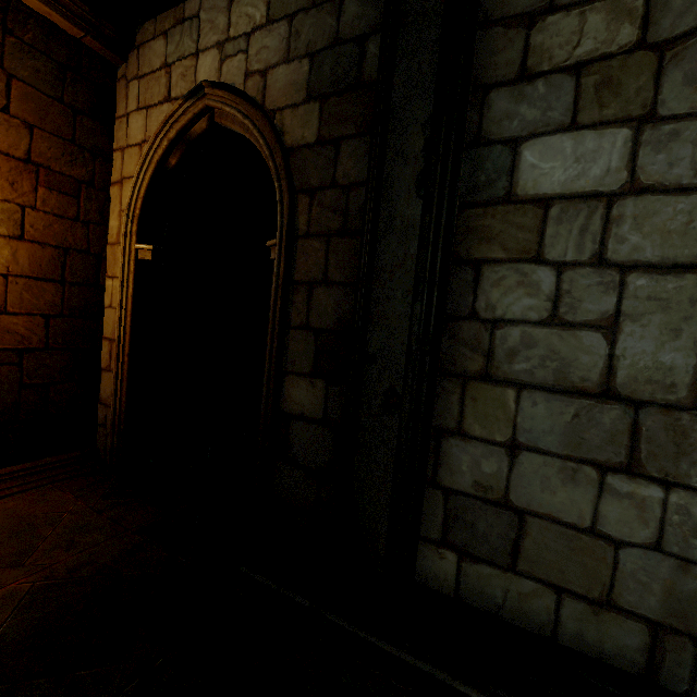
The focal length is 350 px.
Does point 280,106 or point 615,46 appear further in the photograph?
point 280,106

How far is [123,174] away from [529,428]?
463cm

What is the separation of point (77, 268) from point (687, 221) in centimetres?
503

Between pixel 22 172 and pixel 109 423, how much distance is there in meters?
2.63

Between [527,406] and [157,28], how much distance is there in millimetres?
4932

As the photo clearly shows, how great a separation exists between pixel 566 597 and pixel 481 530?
52cm

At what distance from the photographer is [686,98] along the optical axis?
173 centimetres

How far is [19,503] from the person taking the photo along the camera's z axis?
318 centimetres

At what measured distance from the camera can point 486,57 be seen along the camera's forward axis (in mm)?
2158

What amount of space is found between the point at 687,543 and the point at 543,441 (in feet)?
2.49

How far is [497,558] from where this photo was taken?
84.0 inches

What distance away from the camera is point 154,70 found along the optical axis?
3600mm

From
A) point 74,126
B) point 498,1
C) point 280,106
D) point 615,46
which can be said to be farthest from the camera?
point 74,126

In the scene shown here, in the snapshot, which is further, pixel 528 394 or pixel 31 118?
pixel 31 118

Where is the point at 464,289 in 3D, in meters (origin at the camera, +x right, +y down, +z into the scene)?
(0.74, -0.38, 2.22)

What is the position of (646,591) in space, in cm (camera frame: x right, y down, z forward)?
(155, 126, 181)

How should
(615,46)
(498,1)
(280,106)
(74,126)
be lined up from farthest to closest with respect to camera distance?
(74,126), (280,106), (498,1), (615,46)

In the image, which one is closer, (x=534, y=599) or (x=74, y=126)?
(x=534, y=599)

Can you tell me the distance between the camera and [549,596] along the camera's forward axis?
6.59 ft

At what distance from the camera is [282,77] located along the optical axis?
2832 mm

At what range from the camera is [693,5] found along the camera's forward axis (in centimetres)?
171

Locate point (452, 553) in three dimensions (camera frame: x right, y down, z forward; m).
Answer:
(0.67, 1.33, 2.26)

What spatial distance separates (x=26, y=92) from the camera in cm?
325
